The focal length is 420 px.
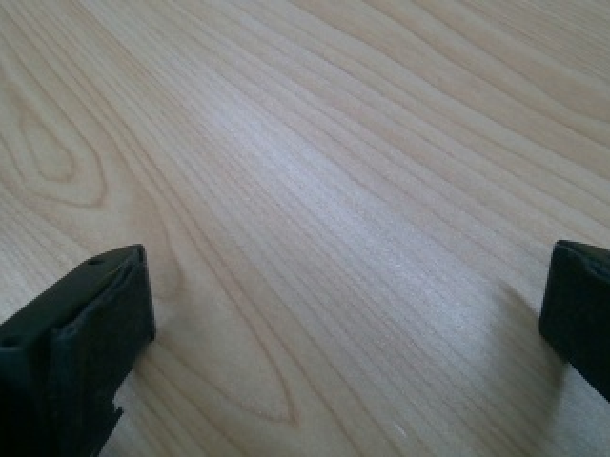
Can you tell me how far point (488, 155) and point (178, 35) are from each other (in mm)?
111

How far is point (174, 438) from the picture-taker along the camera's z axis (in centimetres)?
8.7

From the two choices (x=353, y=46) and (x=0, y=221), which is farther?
(x=353, y=46)

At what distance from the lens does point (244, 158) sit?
0.12 metres

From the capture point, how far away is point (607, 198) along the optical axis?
11.2 centimetres

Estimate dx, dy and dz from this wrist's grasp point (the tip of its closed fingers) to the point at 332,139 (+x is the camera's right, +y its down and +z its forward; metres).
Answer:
(-0.002, -0.033, 0.010)

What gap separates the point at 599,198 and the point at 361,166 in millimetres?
66

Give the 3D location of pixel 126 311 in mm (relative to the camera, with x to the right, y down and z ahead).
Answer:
(-32, 15, 74)

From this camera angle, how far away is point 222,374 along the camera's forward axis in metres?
0.09

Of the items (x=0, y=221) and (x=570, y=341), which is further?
(x=0, y=221)

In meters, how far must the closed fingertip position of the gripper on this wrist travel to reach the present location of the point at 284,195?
0.02

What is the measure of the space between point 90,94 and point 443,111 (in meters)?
0.11

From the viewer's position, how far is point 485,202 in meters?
0.11

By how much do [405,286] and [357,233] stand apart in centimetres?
1.8

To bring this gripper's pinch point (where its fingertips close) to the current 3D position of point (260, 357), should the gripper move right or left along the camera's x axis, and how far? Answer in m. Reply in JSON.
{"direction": "left", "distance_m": 0.020}

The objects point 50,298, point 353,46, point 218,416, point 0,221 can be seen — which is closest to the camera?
point 50,298

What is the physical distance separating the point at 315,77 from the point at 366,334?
84mm

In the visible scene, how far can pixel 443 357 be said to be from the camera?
0.09m

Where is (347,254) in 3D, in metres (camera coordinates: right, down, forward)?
(0.011, 0.007, 0.106)

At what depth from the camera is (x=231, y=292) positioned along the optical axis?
3.98 inches

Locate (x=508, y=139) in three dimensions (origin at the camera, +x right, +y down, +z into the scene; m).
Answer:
(0.060, -0.026, 0.122)

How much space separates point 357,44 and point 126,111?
7.9cm

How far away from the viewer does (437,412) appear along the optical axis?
0.290ft

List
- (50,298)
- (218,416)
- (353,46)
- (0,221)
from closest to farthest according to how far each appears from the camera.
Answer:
(50,298)
(218,416)
(0,221)
(353,46)

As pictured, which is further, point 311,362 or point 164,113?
point 164,113

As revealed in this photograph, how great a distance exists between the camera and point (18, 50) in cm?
14.1

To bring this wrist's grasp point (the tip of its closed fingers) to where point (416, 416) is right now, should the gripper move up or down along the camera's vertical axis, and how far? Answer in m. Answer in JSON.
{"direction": "down", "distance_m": 0.034}
